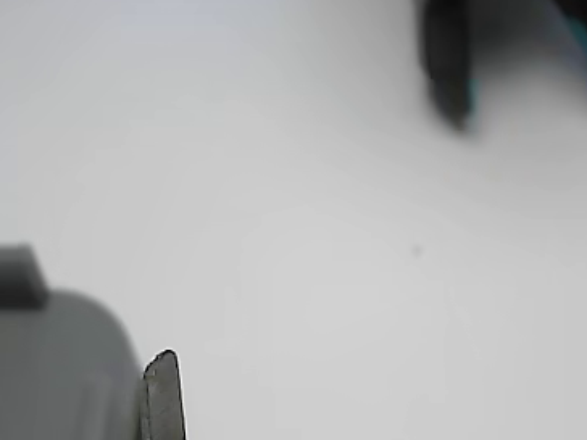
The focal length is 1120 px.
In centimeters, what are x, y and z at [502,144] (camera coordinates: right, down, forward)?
(7.9, -2.9, 41.7)

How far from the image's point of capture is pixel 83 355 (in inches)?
12.09

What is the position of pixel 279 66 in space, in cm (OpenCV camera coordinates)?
(-0.6, -6.3, 45.7)

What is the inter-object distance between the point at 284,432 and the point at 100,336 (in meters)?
0.072

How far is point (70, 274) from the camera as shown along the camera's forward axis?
398 millimetres

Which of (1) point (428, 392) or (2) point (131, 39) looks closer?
(1) point (428, 392)

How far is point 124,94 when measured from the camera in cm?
45.7

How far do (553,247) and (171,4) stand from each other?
0.213 meters

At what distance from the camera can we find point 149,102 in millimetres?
452

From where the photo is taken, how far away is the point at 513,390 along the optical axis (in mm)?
349

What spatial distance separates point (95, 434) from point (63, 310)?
54 millimetres

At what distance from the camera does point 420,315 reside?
37.1cm

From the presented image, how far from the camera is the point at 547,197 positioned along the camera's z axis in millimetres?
399

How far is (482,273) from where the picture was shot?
37.9 centimetres

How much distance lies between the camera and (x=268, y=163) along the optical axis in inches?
16.62

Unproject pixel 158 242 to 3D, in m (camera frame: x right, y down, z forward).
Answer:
(-0.049, 0.008, 0.403)

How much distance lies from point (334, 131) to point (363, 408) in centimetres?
12.3

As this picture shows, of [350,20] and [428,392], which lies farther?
[350,20]

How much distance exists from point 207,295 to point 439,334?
81 millimetres

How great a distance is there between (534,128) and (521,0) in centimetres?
7.9
